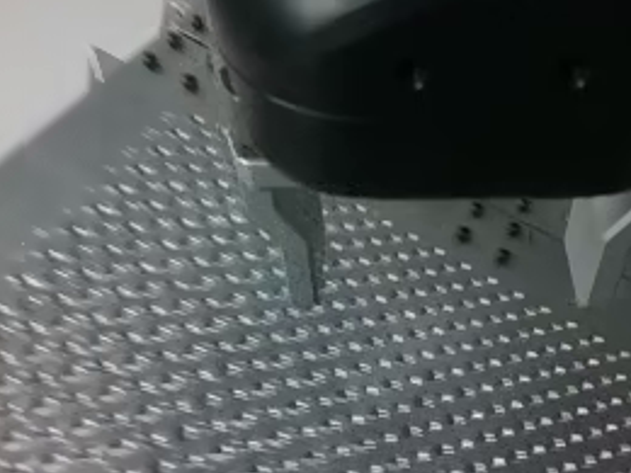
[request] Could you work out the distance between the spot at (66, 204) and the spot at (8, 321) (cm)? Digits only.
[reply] 7.9
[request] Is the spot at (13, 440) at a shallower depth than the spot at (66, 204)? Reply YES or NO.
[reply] YES
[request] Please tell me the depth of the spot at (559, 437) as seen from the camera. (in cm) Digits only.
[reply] 40.9
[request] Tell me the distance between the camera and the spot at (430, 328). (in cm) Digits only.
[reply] 43.6
